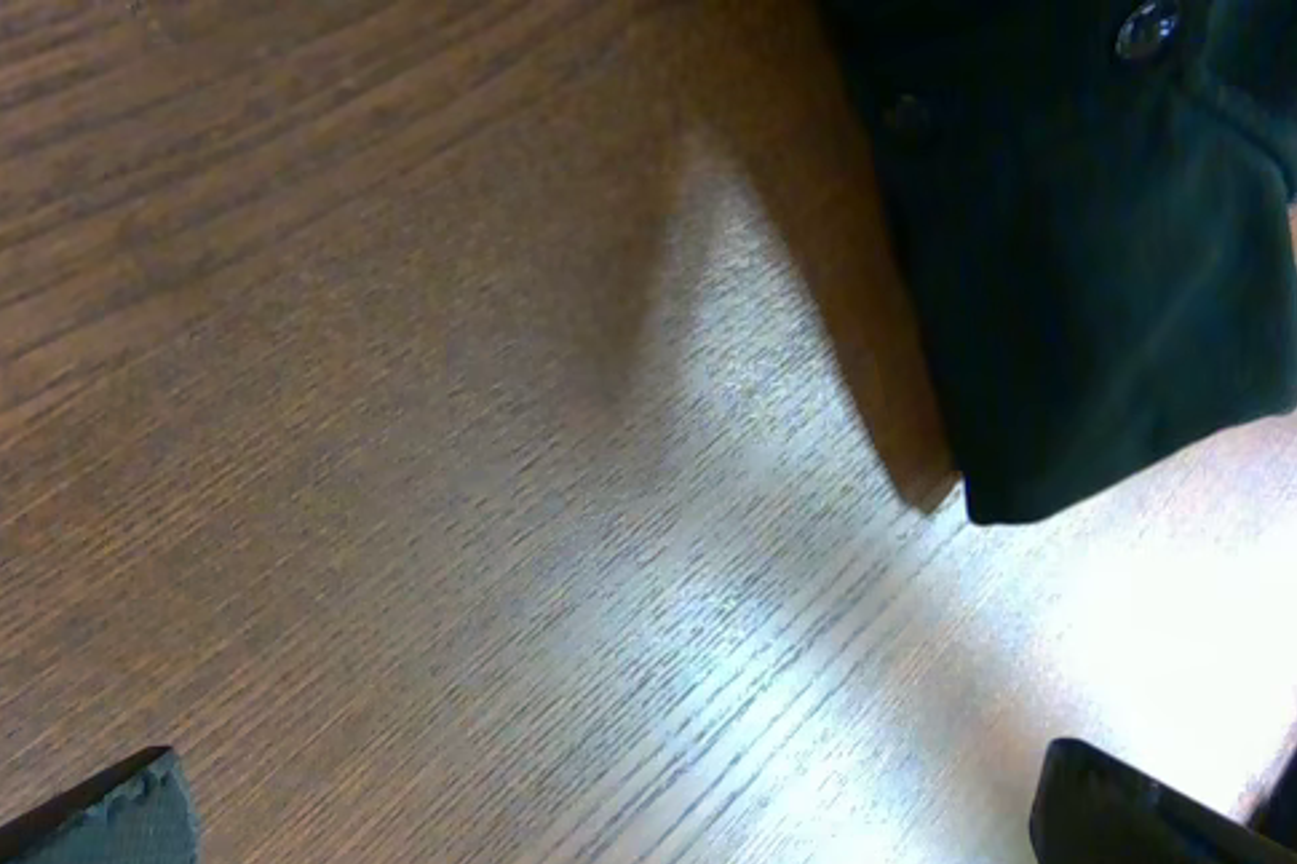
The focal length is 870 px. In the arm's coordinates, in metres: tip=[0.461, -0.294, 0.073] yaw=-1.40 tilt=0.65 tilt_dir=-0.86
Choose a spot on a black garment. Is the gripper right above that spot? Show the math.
Black garment: at (1108, 132)
Going straight down, the gripper lands at: (380, 611)
Gap right in the image ≈ 0.152 m
Gap up in the image ≈ 0.099 m
Image right, in the arm's axes = (cos(yaw), sin(yaw)) = (cos(-1.40), sin(-1.40)) = (0.170, -0.985)
Image up, in the arm's axes = (-sin(yaw), cos(yaw)) = (0.985, 0.170)
Move = gap right × image right + gap up × image up = 0.152 × (0.170, -0.985) + 0.099 × (0.985, 0.170) = (0.123, -0.133) m
Target = tip + move = (0.461, -0.294) + (0.123, -0.133) = (0.584, -0.427) m
Length of the move = √(0.123² + (-0.133)²) = 0.181 m
Lined up (within 0.02 m)? 0.181 ≥ 0.02, so no
